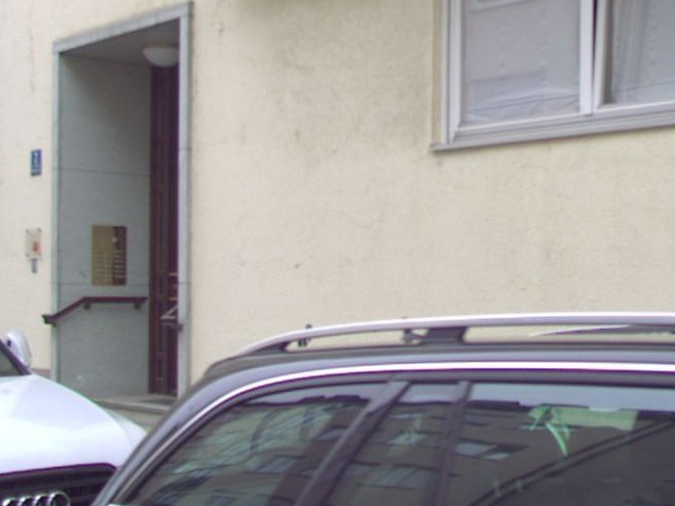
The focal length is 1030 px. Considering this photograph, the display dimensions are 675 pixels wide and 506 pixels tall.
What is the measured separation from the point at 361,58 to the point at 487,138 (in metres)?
1.21

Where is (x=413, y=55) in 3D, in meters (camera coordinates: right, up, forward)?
(0.52, 1.30, 6.99)

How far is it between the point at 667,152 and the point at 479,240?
137 centimetres

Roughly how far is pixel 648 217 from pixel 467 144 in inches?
53.8

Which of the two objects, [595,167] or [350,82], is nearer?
[595,167]

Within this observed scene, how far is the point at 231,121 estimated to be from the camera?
329 inches

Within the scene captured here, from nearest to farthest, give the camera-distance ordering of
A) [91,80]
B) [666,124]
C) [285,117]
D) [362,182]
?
[666,124] < [362,182] < [285,117] < [91,80]

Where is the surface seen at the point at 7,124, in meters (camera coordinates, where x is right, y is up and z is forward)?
(-3.38, 1.28, 10.90)

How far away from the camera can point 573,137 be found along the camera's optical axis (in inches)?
239

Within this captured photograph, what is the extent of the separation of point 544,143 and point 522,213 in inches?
17.3

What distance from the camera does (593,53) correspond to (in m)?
6.17

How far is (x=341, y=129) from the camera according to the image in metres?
7.49

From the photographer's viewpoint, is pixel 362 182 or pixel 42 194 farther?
pixel 42 194

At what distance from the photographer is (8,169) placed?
10.9m

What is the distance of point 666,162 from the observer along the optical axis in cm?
564

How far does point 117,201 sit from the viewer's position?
10.4 metres

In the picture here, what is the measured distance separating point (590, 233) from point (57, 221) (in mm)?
5791

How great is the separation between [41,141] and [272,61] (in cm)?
343

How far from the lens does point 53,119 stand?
10.2 meters

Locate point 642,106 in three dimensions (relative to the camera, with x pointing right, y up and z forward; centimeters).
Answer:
(179, 84, 596)

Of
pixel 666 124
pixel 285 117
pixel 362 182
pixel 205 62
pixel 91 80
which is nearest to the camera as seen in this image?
pixel 666 124

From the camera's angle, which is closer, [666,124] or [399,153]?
[666,124]

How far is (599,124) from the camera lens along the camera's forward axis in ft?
20.0
